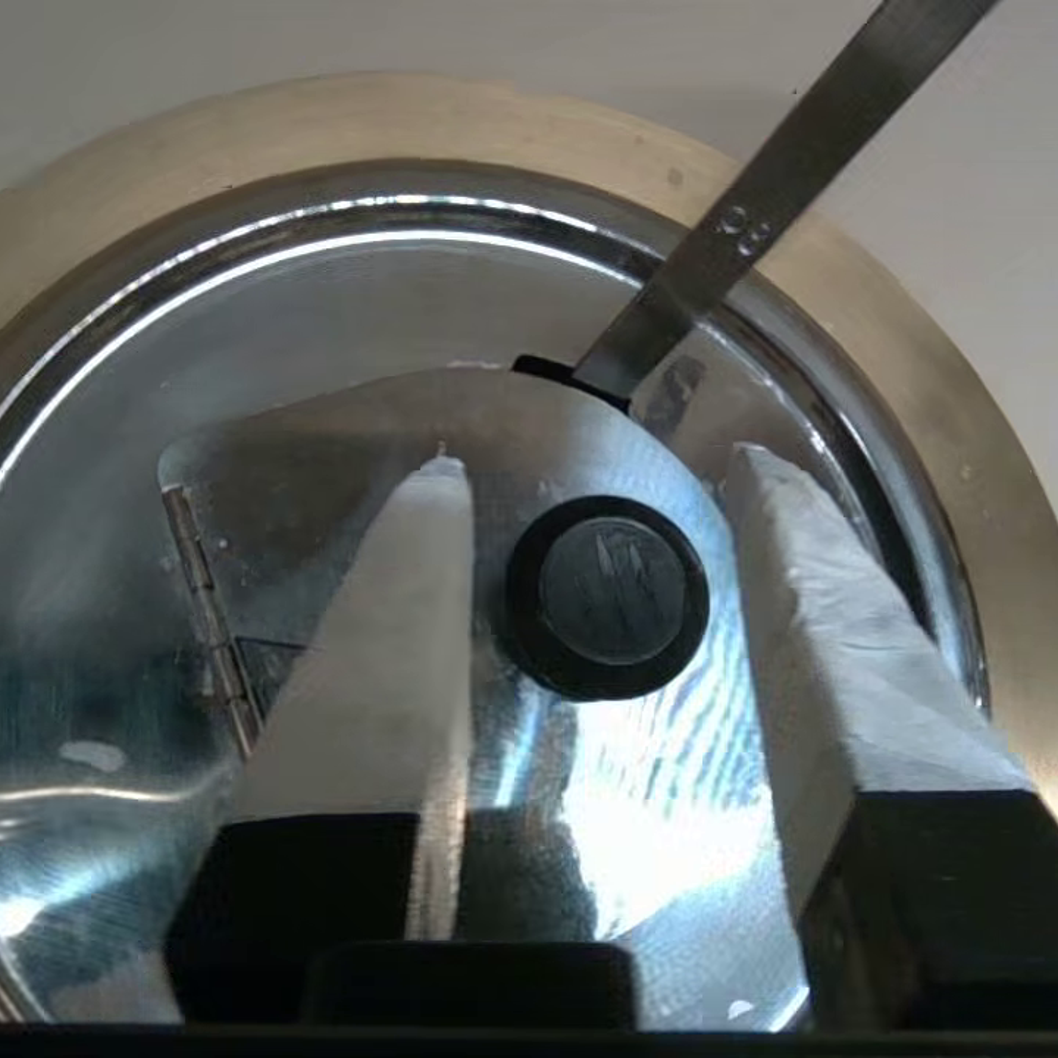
**Could you tell me whether the black knob located at (607, 594) would fit into a gap 2 cm wide? Format: JSON**
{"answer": false}

**Give the depth of the black knob located at (607, 594) relative to the camera. (in cm) Format: JSON**
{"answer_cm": 19.8}

